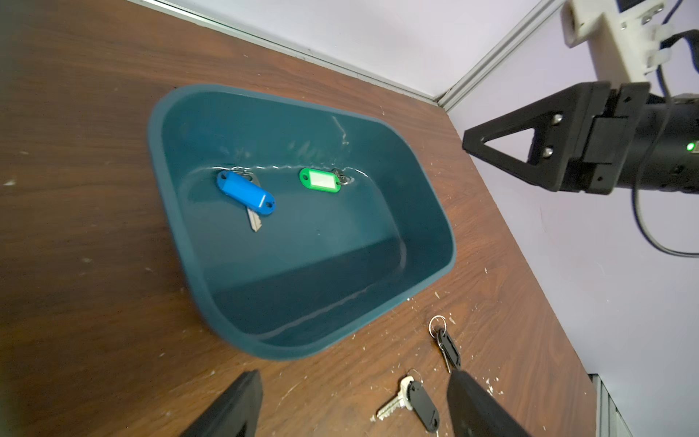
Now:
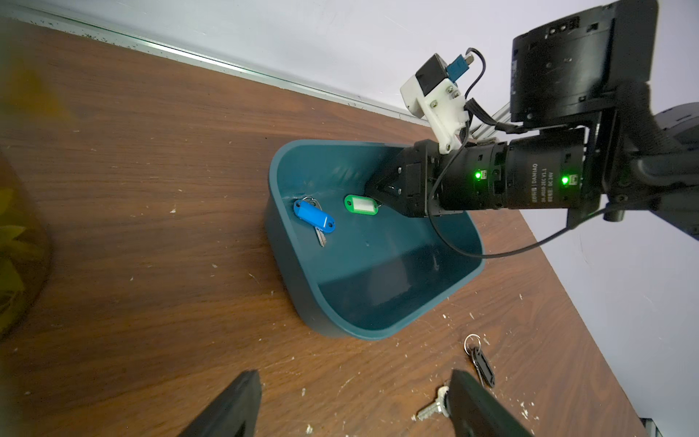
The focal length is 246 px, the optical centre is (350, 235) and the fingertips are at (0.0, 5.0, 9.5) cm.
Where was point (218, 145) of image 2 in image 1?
[96, 92]
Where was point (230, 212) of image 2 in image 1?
[116, 184]
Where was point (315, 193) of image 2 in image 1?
[254, 164]
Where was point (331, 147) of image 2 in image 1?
[257, 101]
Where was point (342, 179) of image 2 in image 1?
[293, 149]
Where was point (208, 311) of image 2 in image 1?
[75, 325]
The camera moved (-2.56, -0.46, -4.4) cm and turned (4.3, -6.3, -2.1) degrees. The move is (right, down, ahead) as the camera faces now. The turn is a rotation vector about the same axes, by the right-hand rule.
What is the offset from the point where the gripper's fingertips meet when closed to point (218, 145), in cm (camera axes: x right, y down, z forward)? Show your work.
Match in image 1: (96, 92)
Lens distortion: small
Corrected for the turn = (96, 92) rotated by (-4.3, 6.3, 2.1) degrees = (158, 120)
Disparity in x = 158 − 218 = -60 px
Pixels from centre = 158 − 350 = -192 px
Depth = (focal length × move right − pixels from centre × move ahead) ÷ disparity = (246 × (-2.56) − (-192) × (-4.4)) ÷ (-60) = (-629.76 − 844.8) ÷ (-60) = -1474.56 ÷ (-60) = 24.6 cm
Right of the camera ≈ -13.2 cm
Down from the camera ≈ -8.4 cm
From the fingertips = (right, down, depth) − fingertips = (-13.2, -8.4, 24.6) − (0.0, 5.0, 9.5) = (-13.2, -13.4, 15.1) cm
Between the fingers? no
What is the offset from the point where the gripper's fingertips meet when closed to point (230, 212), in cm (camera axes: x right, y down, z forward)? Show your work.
Match in image 1: (116, 184)
Lens distortion: small
Corrected for the turn = (116, 184) rotated by (-4.3, 6.3, 2.1) degrees = (167, 199)
Disparity in x = 167 − 230 = -63 px
Pixels from centre = 167 − 350 = -183 px
Depth = (focal length × move right − pixels from centre × move ahead) ÷ disparity = (246 × (-2.56) − (-183) × (-4.4)) ÷ (-63) = (-629.76 − 805.2) ÷ (-63) = -1434.96 ÷ (-63) = 22.8 cm
Right of the camera ≈ -11.1 cm
Down from the camera ≈ -2.0 cm
From the fingertips = (right, down, depth) − fingertips = (-11.1, -2.0, 22.8) − (0.0, 5.0, 9.5) = (-11.1, -7.0, 13.3) cm
Between the fingers? no
